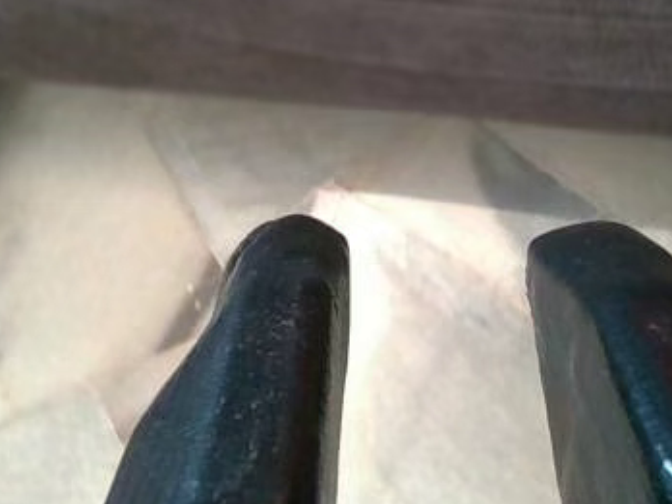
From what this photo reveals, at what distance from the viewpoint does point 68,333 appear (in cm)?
75.4

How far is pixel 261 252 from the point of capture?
8.4cm

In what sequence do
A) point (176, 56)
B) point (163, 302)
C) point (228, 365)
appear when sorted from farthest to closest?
point (163, 302)
point (176, 56)
point (228, 365)

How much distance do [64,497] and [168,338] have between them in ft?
0.583

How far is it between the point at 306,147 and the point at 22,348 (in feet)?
1.102

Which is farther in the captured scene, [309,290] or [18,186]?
[18,186]

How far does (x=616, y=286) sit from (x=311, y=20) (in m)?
0.234

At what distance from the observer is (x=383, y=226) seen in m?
0.669

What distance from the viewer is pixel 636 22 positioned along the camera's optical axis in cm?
24.7

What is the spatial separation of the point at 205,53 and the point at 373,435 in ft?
1.392

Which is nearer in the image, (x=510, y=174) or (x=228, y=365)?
(x=228, y=365)

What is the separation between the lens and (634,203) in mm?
613

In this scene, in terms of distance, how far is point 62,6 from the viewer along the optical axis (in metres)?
0.320

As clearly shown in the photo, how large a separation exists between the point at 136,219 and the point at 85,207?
5.5cm

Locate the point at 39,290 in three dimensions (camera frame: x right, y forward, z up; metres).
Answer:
(-0.281, 0.765, -0.035)

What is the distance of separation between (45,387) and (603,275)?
0.754 meters

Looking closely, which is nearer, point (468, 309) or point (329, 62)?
point (329, 62)

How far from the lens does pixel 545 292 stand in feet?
0.294

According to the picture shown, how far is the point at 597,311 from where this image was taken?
0.071 metres

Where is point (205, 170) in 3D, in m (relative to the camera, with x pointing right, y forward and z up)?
(-0.118, 0.719, 0.075)

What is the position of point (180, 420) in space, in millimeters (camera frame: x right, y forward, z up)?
(-12, 63, -13)

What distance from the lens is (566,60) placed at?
272 mm

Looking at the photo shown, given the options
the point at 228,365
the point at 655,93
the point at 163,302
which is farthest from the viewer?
the point at 163,302
